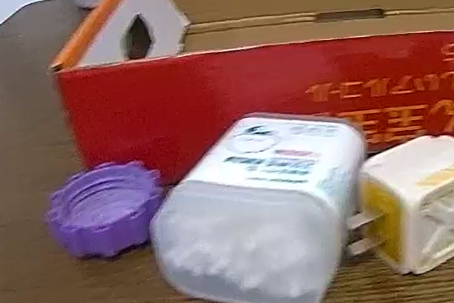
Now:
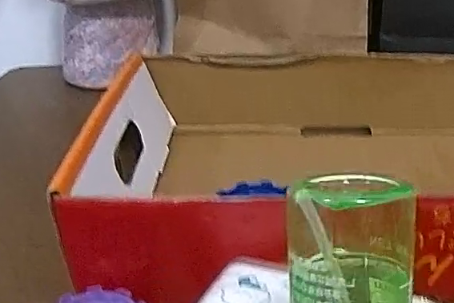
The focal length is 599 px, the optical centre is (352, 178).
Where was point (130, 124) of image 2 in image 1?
[138, 18]
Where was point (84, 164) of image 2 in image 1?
[89, 46]
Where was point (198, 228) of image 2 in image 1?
[205, 87]
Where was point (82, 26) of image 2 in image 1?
out of view
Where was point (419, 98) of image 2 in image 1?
out of view
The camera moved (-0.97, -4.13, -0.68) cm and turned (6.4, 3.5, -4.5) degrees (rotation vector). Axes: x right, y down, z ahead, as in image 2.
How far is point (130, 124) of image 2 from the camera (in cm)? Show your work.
Match in image 1: (138, 18)
Lens distortion: too large to triangulate
Estimated depth: about 38.9 cm
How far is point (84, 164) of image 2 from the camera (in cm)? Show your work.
Match in image 1: (89, 46)
Lens distortion: too large to triangulate
Estimated depth: about 29.6 cm
